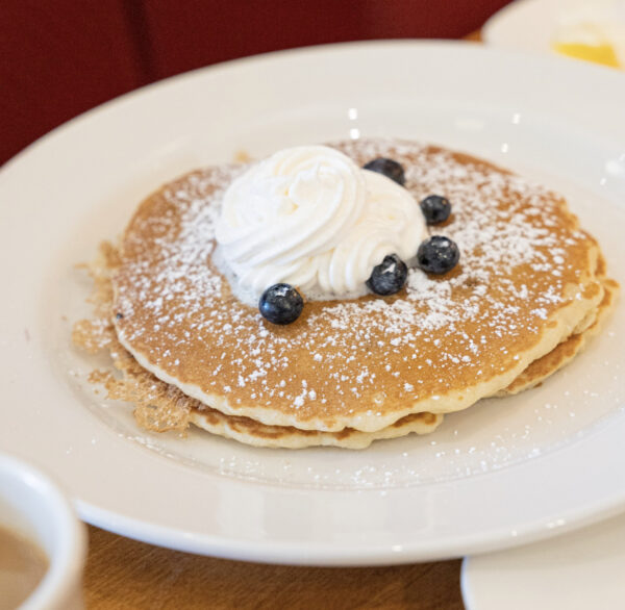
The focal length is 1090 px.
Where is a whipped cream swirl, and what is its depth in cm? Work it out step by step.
Position in the image: (314, 225)
Endpoints: (216, 231), (422, 217)
Span in the image = √((422 - 216)² + (231 - 217)²) = 206 px
Physical span ≈ 6.7 cm
Distance from the camera = focal length × physical span / span in the image = 1090 × 6.7 / 206 = 35.5 cm
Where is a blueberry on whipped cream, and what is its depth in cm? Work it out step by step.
Position in the image: (280, 304)
Endpoints: (258, 304), (303, 303)
Span in the image = √((303 - 258)² + (304 - 303)²) = 45 px
Physical span ≈ 1.4 cm
Distance from the camera = focal length × physical span / span in the image = 1090 × 1.4 / 45 = 33.9 cm
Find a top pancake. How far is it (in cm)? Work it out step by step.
Position in the image: (368, 332)
Endpoints: (118, 328), (597, 282)
Span in the image = √((597 - 118)² + (328 - 282)²) = 481 px
Physical span ≈ 15.3 cm
Distance from the camera = focal length × physical span / span in the image = 1090 × 15.3 / 481 = 34.7 cm
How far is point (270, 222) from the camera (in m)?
0.35
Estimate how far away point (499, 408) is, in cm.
33.8
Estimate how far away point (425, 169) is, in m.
0.41
